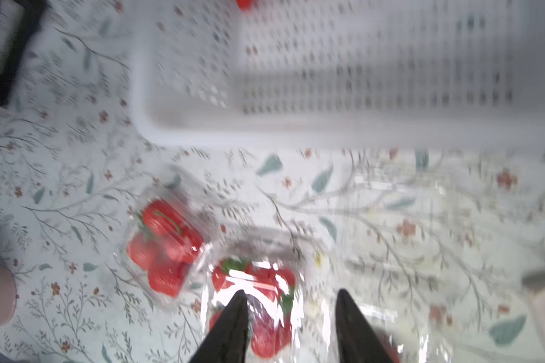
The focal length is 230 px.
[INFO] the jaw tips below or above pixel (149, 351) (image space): Above.
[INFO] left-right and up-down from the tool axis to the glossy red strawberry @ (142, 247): Left by 6.8in; down by 4.1in.
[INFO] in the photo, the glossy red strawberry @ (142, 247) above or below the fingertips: Above.
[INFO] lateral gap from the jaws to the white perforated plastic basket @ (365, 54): Right by 2.8in.
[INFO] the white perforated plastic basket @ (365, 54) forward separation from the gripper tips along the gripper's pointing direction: 7.9in.
